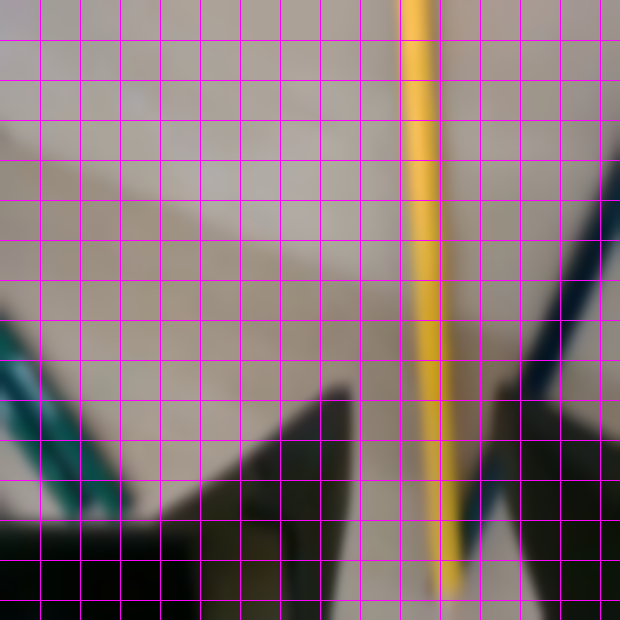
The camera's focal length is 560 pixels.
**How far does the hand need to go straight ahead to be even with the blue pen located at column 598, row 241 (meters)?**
0.024 m

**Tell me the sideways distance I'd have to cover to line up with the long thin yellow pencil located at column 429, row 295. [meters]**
0.004 m to the right

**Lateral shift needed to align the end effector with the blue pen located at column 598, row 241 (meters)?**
0.040 m to the right

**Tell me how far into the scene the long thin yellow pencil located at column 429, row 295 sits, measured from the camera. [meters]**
0.129 m

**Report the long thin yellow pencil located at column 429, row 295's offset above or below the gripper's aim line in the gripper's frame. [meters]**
0.014 m up

